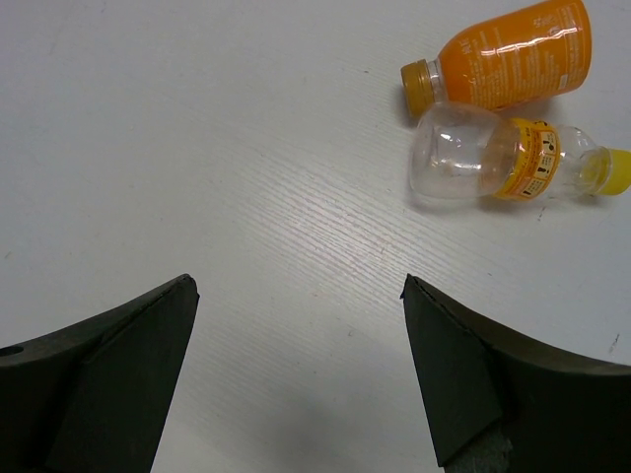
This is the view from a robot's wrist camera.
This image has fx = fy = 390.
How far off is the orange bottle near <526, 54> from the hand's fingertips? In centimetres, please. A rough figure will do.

Roughly 22 cm.

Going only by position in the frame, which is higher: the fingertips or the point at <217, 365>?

In the frame, the fingertips appear higher than the point at <217, 365>.

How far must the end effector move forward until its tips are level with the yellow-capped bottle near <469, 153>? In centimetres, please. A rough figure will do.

Still 12 cm.

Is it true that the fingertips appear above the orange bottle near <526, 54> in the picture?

No.

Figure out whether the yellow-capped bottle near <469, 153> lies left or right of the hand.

Going by the photo, right.

